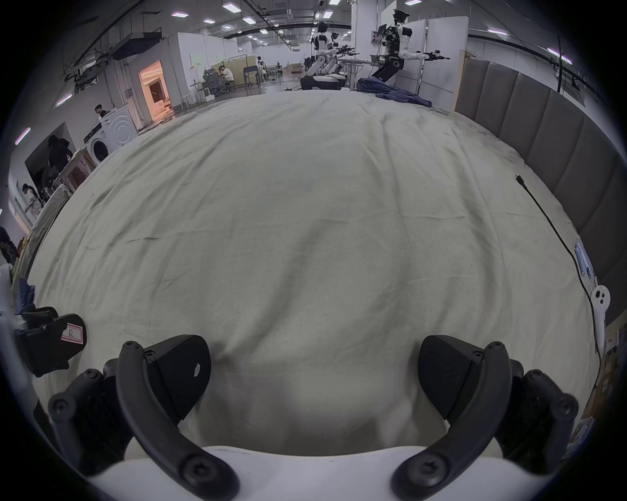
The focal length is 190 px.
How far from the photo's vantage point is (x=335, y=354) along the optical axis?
7.6 centimetres

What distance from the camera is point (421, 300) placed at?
0.295ft

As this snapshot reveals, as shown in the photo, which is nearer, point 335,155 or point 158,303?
point 158,303

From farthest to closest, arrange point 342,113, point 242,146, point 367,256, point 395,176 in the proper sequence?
1. point 342,113
2. point 242,146
3. point 395,176
4. point 367,256

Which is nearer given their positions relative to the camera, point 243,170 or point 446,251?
point 446,251

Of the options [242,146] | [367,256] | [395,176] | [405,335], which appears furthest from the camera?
[242,146]

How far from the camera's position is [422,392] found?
61 millimetres

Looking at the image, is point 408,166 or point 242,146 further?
point 242,146

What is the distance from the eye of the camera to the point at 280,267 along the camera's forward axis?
103 millimetres

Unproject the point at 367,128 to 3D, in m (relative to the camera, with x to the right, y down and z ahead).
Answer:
(0.084, -0.191, 0.240)

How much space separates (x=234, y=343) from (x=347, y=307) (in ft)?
0.194

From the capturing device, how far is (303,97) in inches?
17.24

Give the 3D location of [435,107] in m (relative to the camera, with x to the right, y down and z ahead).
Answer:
(0.535, -0.633, 0.534)

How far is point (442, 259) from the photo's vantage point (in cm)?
10.5

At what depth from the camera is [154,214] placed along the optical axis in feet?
0.447

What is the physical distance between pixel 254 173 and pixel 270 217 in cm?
6.7

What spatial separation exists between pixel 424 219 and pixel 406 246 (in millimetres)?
36

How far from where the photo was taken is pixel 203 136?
256 millimetres

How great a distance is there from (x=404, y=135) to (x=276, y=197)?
23.7 centimetres

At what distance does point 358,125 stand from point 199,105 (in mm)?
6542

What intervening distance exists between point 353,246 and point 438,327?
0.069 meters

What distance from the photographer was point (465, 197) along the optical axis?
0.145 metres

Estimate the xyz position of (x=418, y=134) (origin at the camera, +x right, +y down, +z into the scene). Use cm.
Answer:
(17.8, -19.7, 24.1)
